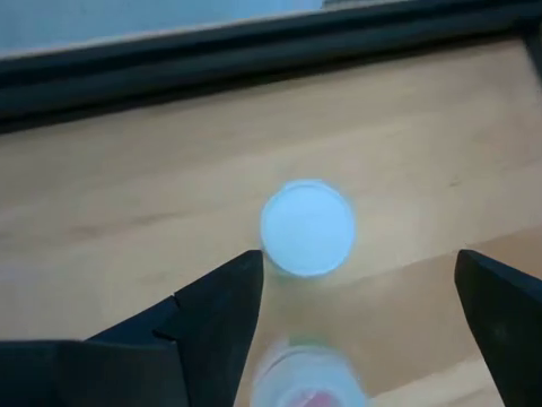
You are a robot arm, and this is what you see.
Prompt: What's the distance between the gripper's fingertips and the white-capped bottle at 307,227?
Options: 46mm | 23mm
Response: 23mm

